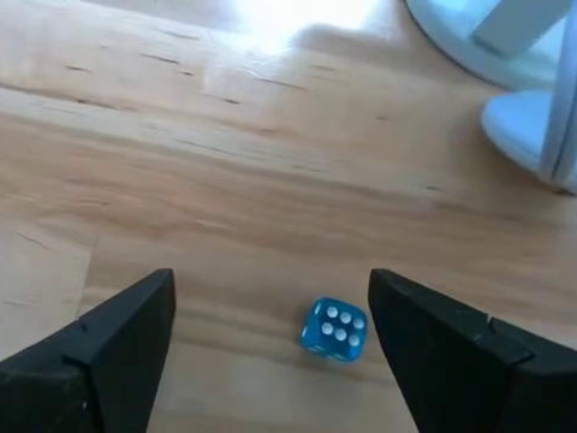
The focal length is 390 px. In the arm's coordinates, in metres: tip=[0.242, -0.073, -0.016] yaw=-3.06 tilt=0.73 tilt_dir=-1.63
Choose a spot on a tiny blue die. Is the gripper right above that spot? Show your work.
Tiny blue die: at (334, 328)
Spot straight below the gripper: (274, 285)
Gap right in the image ≈ 0.015 m
Gap up in the image ≈ -0.013 m
Image right, in the arm's axes = (cos(yaw), sin(yaw)) = (cos(-3.06), sin(-3.06)) = (-0.997, -0.082)
Image up, in the arm's axes = (-sin(yaw), cos(yaw)) = (0.082, -0.997)
Move = gap right × image right + gap up × image up = 0.015 × (-0.997, -0.082) + (-0.013) × (0.082, -0.997) = (-0.016, 0.012) m
Goal = tip + move = (0.242, -0.073) + (-0.016, 0.012) = (0.226, -0.061) m
Distance to move = √((-0.016)² + 0.012²) = 0.02000 m
Lined up (within 0.02 m)? 0.02000 ≥ 0.02, so no
